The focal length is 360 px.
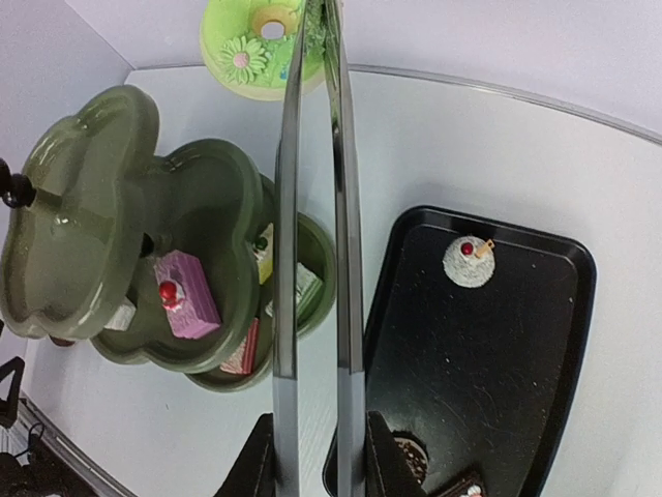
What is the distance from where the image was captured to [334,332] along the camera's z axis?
1.283ft

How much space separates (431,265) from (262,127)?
30.1cm

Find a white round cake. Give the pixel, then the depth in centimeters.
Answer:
(468, 259), 34.4 centimeters

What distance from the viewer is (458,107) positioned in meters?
0.420

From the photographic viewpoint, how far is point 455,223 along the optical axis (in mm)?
372

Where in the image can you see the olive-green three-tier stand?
(83, 239)

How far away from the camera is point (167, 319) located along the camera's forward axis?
294 millimetres

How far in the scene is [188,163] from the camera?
0.333 meters

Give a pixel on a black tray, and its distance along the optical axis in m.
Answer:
(517,341), 0.339 m

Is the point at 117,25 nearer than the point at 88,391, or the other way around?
the point at 88,391

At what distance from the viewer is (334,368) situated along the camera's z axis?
1.252ft

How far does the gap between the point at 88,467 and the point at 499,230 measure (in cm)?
70.1

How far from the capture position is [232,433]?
390 mm

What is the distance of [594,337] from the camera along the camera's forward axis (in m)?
0.314

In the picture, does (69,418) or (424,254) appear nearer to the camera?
(424,254)

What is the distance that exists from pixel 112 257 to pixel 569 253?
0.425m

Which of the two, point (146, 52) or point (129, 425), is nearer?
point (129, 425)

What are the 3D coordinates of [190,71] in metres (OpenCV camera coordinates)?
(-0.241, -0.321, 0.561)

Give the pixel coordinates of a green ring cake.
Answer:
[248, 53]

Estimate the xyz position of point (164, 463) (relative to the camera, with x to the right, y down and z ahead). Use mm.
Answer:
(-221, 297, 400)

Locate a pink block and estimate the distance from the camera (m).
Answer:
(186, 294), 0.256 m

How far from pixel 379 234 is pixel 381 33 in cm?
27.2
